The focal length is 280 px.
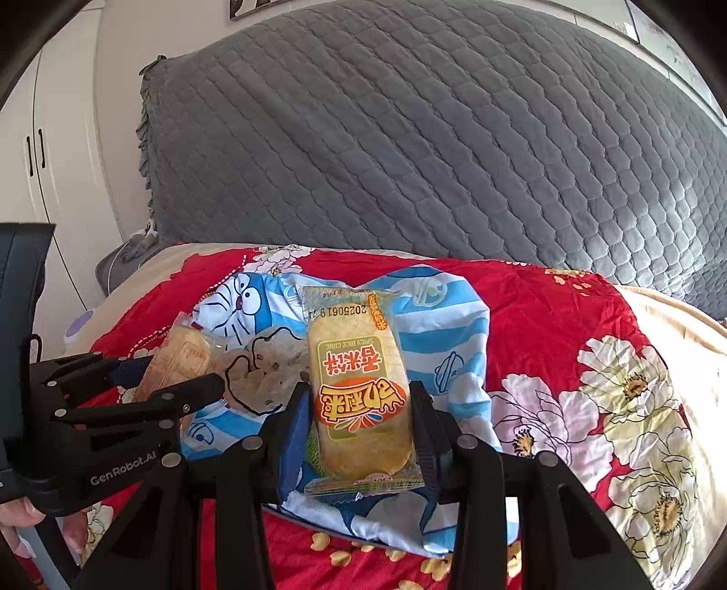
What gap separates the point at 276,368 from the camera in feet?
0.740

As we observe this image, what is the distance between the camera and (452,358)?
0.237 meters

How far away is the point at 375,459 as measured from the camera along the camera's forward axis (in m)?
0.095

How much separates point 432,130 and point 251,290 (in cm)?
37.8

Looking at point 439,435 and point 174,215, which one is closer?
point 439,435

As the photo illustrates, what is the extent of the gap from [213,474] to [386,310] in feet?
0.312

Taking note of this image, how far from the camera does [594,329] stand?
241 millimetres

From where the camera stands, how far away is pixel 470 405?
0.555ft

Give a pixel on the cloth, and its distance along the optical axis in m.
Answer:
(445, 327), 0.255 m

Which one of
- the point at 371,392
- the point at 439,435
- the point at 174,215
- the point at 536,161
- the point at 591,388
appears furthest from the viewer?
the point at 174,215

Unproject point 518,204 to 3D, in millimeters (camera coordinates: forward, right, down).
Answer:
(397, 270, -193)

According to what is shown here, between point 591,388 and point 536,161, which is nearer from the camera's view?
point 591,388

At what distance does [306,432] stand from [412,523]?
9.3 centimetres

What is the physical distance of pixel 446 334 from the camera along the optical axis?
0.256 meters

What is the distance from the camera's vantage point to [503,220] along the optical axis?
0.419 m

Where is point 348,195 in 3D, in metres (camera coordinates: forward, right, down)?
(0.472, -0.023, -0.221)

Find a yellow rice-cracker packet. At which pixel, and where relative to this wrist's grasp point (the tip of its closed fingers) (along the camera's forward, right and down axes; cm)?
[358,400], offset (-2.4, -0.2, -0.4)

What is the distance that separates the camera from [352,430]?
0.100 m

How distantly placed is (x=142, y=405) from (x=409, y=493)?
164 mm
